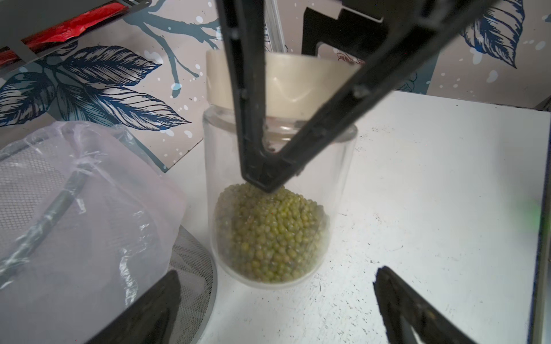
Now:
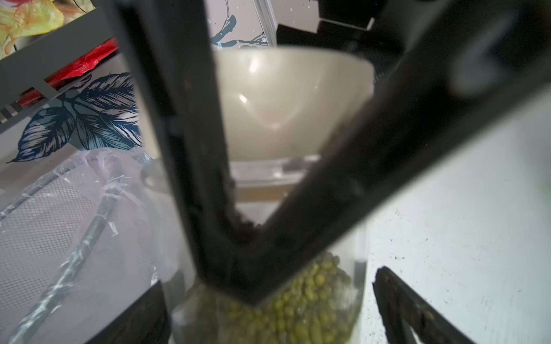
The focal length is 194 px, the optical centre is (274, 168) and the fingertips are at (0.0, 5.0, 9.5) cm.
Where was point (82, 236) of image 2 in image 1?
[45, 210]
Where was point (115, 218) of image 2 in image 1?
[84, 195]
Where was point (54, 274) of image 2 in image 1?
[7, 248]
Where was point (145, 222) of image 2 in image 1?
[120, 201]
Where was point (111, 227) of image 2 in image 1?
[78, 204]
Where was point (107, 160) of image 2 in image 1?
[83, 134]
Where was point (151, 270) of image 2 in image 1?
[121, 253]
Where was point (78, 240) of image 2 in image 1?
[39, 214]
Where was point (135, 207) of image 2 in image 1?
[109, 186]
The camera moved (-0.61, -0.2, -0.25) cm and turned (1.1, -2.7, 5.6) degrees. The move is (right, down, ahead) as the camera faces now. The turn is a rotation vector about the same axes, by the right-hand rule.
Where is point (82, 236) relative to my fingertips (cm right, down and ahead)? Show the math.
Same point in image 1: (45, 210)
Lens distortion: small
Corrected for the turn = (45, 210) rotated by (-1.1, 2.7, -5.6) degrees = (70, 232)
Disparity in x = 70 - 82 = -12 px
Pixels from centre = 70 - 274 = -204 px
Depth = (focal length * move right - pixels from centre * move ahead) / disparity = (194 * (-0.61) - (-204) * (-0.25)) / (-12) = (-118.34 - 51) / (-12) = -169.34 / (-12) = 14.1 cm
Right of the camera ~ -14.0 cm
Down from the camera ~ 4.7 cm
From the fingertips = (right, down, depth) - fingertips = (-14.0, 4.7, 14.1) - (0.0, 5.0, 9.5) = (-14.0, -0.3, 4.6) cm
Between the fingers? no
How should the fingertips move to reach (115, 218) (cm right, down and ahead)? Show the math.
Same point in image 1: (84, 195)
Lens distortion: small
Corrected for the turn = (84, 195) rotated by (-1.1, 2.7, -5.6) degrees = (104, 215)
Disparity in x = 104 - 115 = -11 px
Pixels from centre = 104 - 274 = -170 px
Depth = (focal length * move right - pixels from centre * move ahead) / disparity = (194 * (-0.61) - (-170) * (-0.25)) / (-11) = (-118.34 - 42.5) / (-11) = -160.84 / (-11) = 14.6 cm
Right of the camera ~ -12.0 cm
Down from the camera ~ 3.5 cm
From the fingertips = (right, down, depth) - fingertips = (-12.0, 3.5, 14.6) - (0.0, 5.0, 9.5) = (-12.0, -1.5, 5.1) cm
Between the fingers? no
